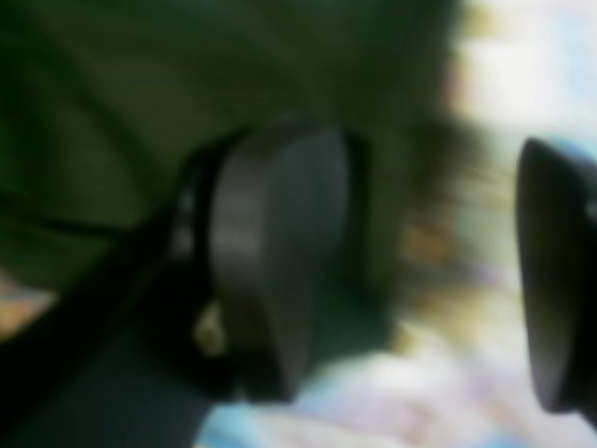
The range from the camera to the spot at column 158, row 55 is 14.1 cm.
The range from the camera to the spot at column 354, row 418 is 16.8 cm.
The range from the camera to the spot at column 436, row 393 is 16.0 cm.
